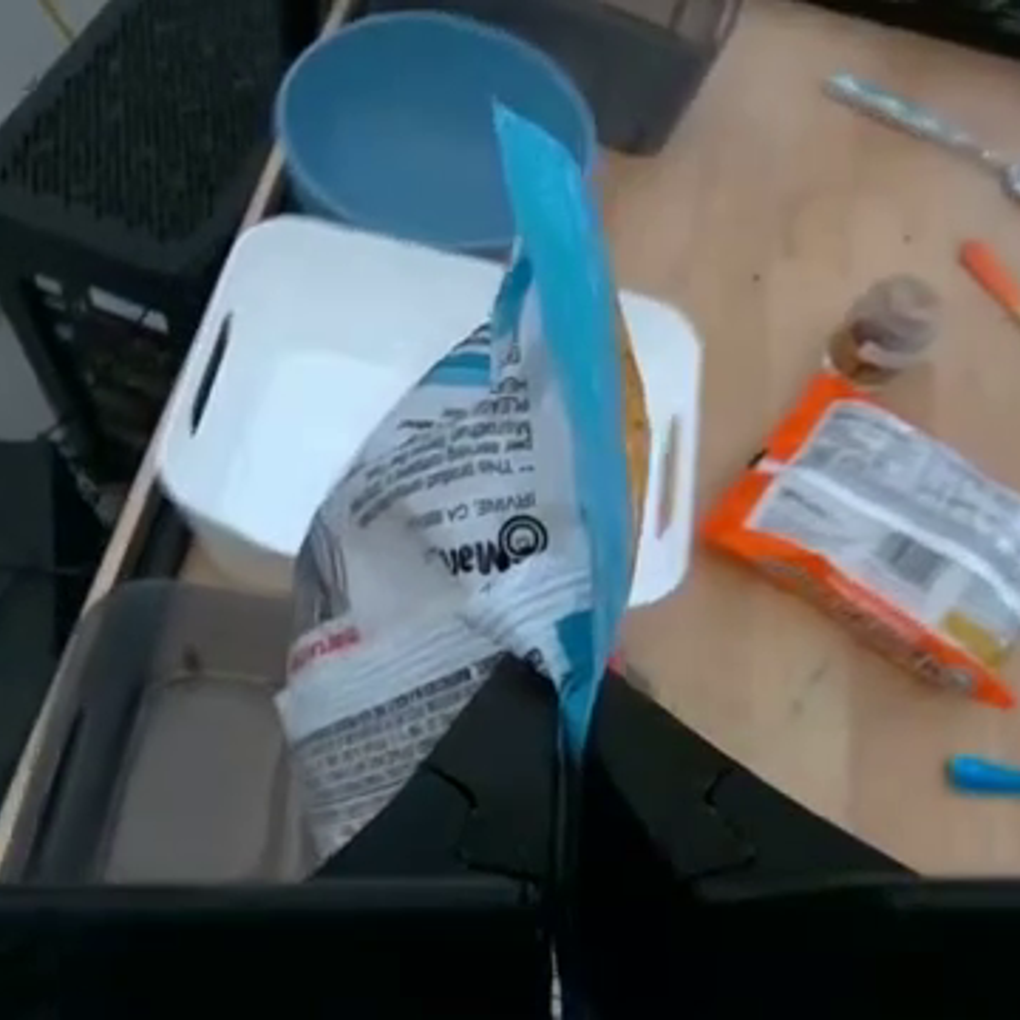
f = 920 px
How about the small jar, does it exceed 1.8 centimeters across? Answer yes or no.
yes
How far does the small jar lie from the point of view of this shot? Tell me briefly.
44.7 centimeters.
